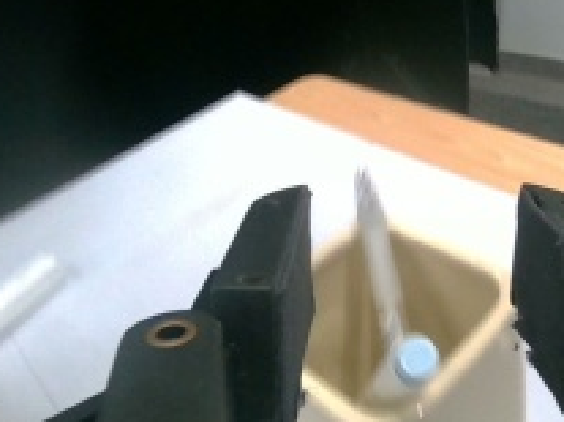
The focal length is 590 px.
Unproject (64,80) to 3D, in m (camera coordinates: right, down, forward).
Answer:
(-0.350, -0.214, 1.016)

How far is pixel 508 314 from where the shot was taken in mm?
185

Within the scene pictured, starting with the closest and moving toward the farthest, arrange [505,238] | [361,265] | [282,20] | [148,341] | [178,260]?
[148,341]
[361,265]
[505,238]
[178,260]
[282,20]

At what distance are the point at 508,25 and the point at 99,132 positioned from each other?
51.78 inches

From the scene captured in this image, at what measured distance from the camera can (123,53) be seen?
3.560 ft

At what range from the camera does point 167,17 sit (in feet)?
3.711

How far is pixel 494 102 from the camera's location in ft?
5.669

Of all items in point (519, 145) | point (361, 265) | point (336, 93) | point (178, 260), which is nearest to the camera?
point (361, 265)

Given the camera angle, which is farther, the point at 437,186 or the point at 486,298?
the point at 437,186

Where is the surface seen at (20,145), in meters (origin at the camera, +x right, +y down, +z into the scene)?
(-0.407, -0.104, 0.994)

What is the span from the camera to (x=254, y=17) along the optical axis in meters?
1.285

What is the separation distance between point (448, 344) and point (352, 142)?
0.282m

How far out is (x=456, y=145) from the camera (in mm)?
497

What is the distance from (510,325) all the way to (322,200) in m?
0.272

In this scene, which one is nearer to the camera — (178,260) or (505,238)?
(505,238)

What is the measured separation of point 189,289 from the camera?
1.338 feet

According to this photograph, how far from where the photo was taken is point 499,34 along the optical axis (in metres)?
1.817

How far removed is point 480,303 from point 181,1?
1.052 metres

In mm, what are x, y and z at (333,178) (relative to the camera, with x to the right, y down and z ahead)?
(42, -26, 470)

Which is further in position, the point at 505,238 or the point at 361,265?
the point at 505,238

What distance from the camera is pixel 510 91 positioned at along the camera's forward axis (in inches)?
68.93

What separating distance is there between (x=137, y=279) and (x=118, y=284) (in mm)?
14

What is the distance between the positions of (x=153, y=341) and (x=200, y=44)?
1195 millimetres
